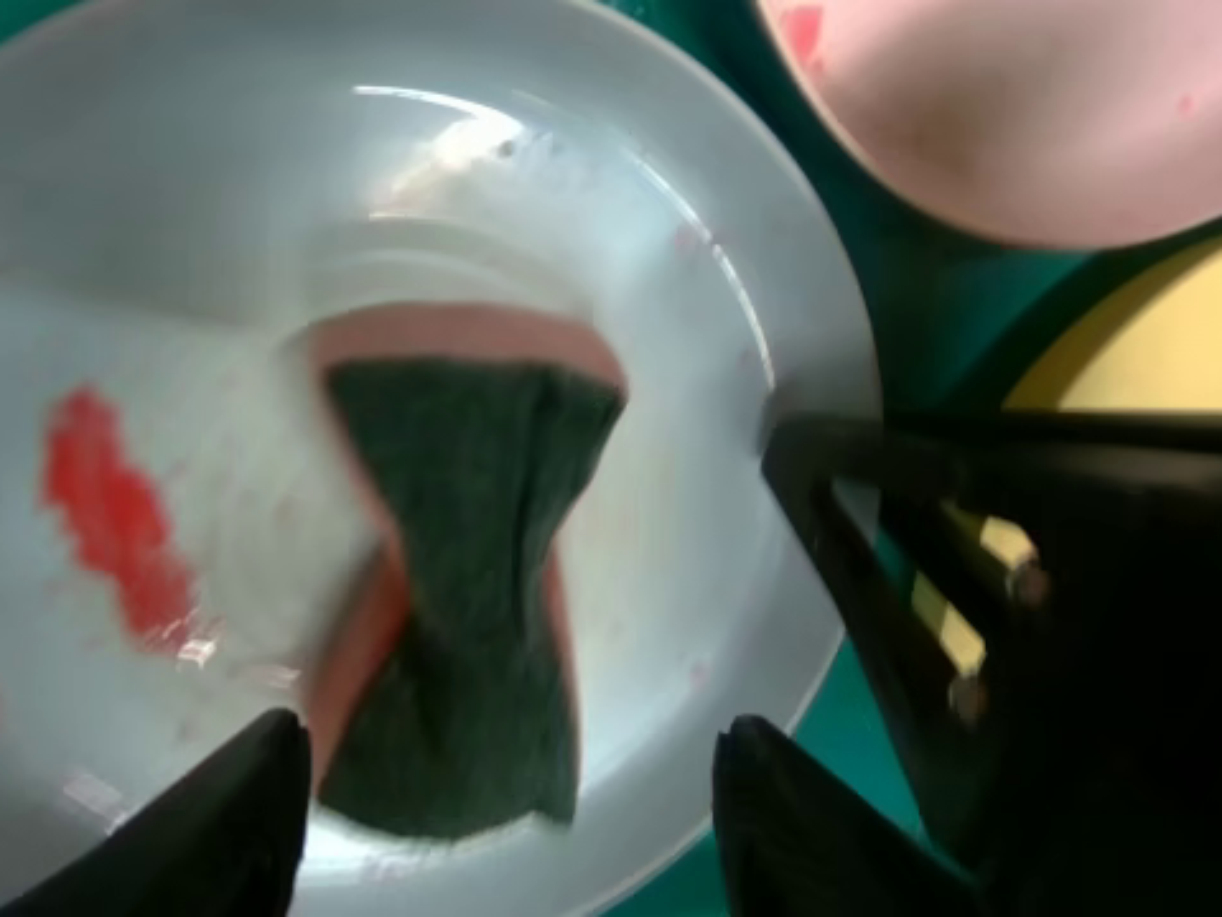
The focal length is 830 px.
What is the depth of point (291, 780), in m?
0.089
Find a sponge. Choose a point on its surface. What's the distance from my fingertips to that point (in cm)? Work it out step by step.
Where the fingertips would meet: at (506, 754), depth ≈ 9.5 cm
Sponge: at (474, 390), depth ≈ 11.8 cm
Forward = object depth - fingertip depth = 11.8 - 9.5 = 2.3 cm
Right of the fingertips ≈ -0.5 cm
Down from the fingertips ≈ -4.4 cm
Distance = sqrt(forward^2 + right^2 + down^2) = sqrt(2.3^2 + (-0.5)^2 + (-4.4)^2) = 5.0 cm
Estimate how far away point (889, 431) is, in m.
0.144
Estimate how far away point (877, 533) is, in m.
0.167
